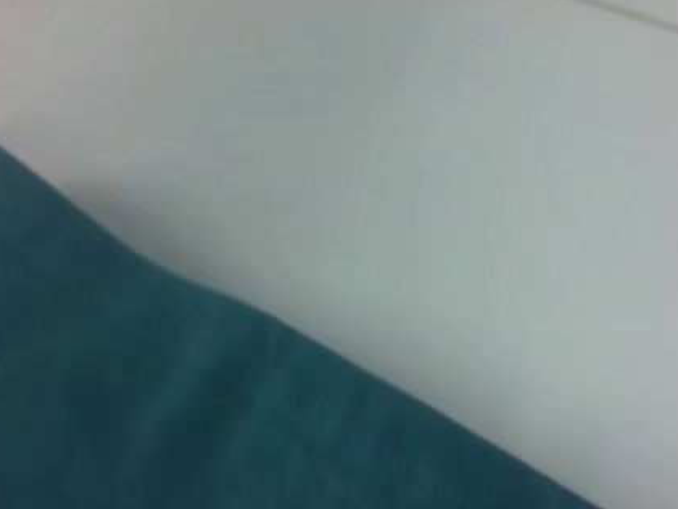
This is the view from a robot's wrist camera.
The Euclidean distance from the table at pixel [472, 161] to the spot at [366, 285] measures 6 cm.
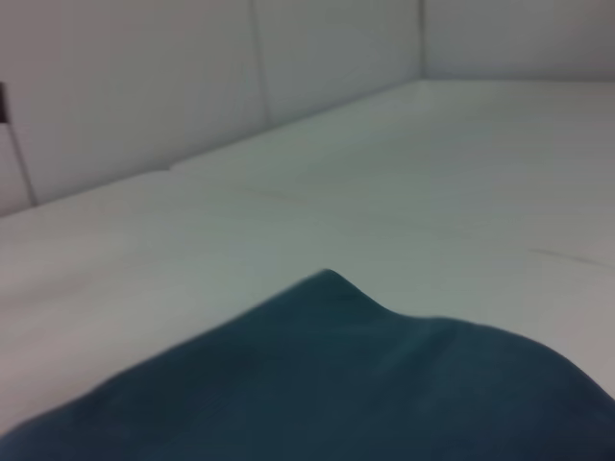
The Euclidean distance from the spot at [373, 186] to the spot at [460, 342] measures 31 cm.
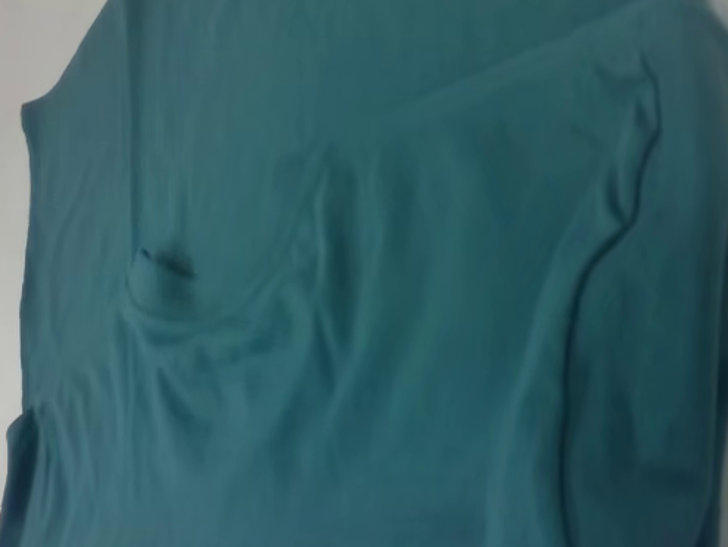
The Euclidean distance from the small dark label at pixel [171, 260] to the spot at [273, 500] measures 16 cm.
